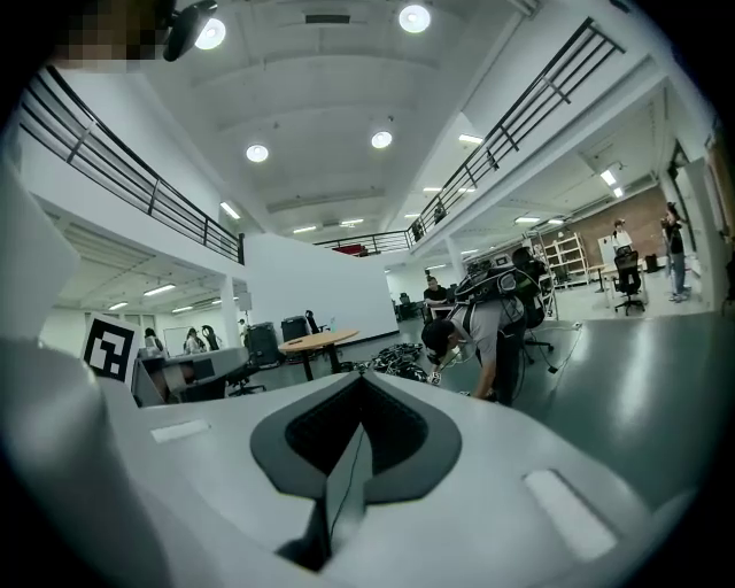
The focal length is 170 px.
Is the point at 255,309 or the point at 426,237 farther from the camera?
the point at 426,237

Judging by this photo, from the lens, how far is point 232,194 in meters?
4.138

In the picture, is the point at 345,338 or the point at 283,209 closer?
the point at 345,338

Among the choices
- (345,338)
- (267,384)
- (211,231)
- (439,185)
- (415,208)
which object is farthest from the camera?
(415,208)

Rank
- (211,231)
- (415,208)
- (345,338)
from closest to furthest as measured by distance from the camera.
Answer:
(345,338) → (211,231) → (415,208)

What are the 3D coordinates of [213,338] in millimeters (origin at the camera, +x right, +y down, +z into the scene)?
(-1952, 639, 1756)

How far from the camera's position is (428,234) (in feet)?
15.420

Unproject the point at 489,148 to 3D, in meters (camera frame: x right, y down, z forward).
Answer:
(2.332, -2.625, 2.305)

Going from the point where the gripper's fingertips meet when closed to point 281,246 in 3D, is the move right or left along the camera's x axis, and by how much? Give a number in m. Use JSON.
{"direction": "left", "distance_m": 2.208}

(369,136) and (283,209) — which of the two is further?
(283,209)

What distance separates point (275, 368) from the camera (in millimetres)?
3329

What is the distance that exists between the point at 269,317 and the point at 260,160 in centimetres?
380.2

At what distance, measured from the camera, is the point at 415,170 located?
463.0 centimetres

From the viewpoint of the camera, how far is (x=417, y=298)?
680.5cm

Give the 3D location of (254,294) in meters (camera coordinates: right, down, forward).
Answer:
(-2.862, 0.160, 4.030)

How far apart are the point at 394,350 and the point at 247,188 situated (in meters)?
6.396

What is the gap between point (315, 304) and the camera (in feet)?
13.874

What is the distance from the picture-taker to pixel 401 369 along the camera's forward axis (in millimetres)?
1742

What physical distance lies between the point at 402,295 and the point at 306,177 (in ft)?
17.709

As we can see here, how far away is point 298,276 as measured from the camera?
4240 millimetres

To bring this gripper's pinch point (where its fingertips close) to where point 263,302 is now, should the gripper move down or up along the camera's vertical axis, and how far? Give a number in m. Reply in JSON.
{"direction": "down", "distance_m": 0.308}

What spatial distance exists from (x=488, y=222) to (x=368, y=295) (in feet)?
11.911

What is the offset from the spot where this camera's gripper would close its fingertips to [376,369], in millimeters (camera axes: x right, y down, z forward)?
(150, 1045, 2120)

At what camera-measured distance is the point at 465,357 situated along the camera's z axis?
6.388ft

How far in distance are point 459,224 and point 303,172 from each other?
191.13 inches

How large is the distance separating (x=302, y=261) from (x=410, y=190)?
13.939 ft

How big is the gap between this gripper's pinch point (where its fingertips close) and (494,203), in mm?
3795
